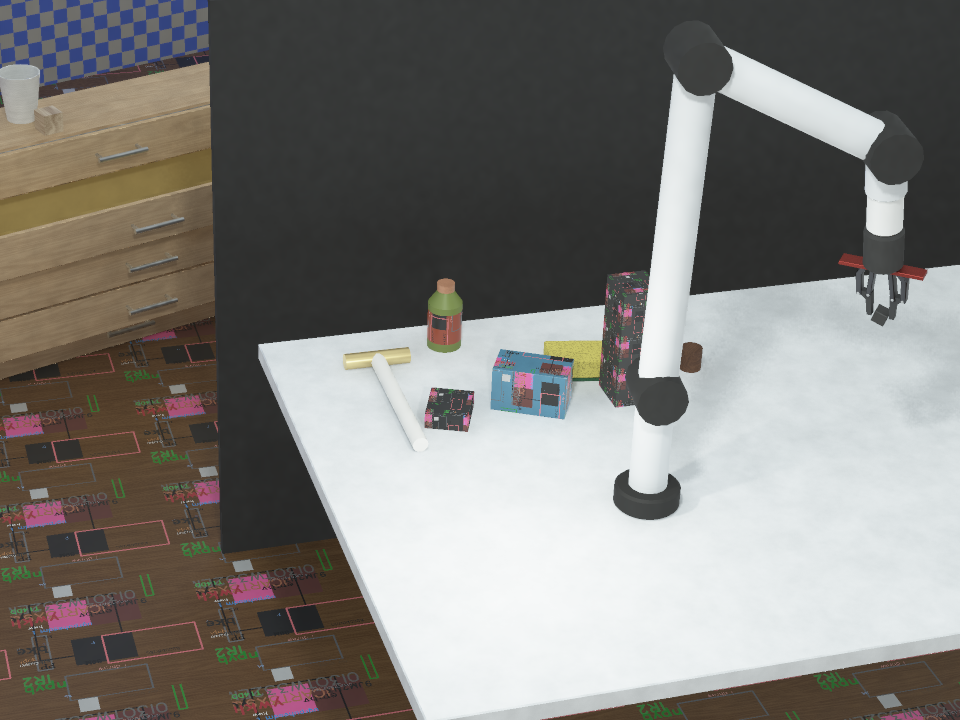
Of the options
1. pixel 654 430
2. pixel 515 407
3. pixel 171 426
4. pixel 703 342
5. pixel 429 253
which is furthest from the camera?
pixel 171 426

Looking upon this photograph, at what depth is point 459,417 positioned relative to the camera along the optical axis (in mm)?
3359

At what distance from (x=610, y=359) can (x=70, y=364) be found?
1.746 meters

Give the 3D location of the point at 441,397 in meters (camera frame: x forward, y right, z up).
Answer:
(3.405, -0.062, -0.060)

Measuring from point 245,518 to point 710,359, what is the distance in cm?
104.6

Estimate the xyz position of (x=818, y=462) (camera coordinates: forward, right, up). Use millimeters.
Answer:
(3335, 530, -161)

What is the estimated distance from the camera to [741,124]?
404.1cm

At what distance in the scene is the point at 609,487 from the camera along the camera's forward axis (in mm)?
3248

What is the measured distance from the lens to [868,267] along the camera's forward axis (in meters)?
3.046

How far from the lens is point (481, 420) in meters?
3.404

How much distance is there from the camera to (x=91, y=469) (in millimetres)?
4408

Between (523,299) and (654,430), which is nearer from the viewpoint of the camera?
(654,430)

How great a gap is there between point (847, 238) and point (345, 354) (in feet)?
4.014

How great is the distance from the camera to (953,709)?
151.03 inches

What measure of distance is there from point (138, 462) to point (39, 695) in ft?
2.543

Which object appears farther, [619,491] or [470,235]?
[470,235]

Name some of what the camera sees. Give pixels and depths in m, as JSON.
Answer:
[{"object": "hammer", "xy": [391, 387], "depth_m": 3.434}, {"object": "bottle", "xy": [444, 318], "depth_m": 3.557}]

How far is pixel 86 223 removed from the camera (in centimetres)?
447.4
